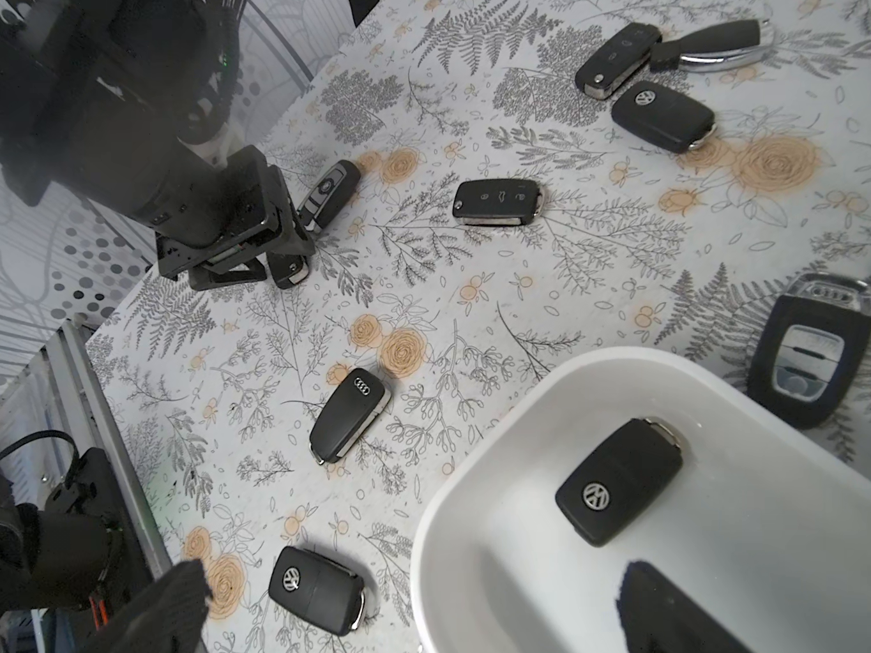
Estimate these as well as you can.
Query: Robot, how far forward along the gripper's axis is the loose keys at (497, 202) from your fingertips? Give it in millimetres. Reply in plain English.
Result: For the fingertips to be even with the loose keys at (497, 202), the arm must advance 269 millimetres.
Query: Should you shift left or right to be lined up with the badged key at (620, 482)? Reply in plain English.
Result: The lateral correction needed for the badged key at (620, 482) is to the right.
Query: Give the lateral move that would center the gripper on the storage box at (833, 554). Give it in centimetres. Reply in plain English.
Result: I need to move sideways to line up with the storage box at (833, 554), and the move is 18.2 centimetres right.
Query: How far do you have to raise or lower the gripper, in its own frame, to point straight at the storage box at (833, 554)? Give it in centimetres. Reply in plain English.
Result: The TCP, moving up or down in the gripper frame to center on the storage box at (833, 554), needs to go 7.2 centimetres down.
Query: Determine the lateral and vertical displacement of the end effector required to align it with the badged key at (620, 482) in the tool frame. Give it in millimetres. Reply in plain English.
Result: The alignment correction needed for the badged key at (620, 482) in gripper coordinates is 105 millimetres right and 69 millimetres down.
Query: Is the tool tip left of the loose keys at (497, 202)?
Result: Yes
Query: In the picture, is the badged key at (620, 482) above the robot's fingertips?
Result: Yes.
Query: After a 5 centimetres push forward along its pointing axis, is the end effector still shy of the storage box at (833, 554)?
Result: Yes
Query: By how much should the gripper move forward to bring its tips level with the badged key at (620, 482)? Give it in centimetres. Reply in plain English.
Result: Only counting the approach direction, the badged key at (620, 482) is forward of the fingertip plane by 10.4 centimetres.
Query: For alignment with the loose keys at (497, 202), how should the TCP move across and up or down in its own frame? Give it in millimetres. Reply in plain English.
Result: The in-plane displacement from the gripper axis to the loose keys at (497, 202) amounts to 62 millimetres right and 31 millimetres up.
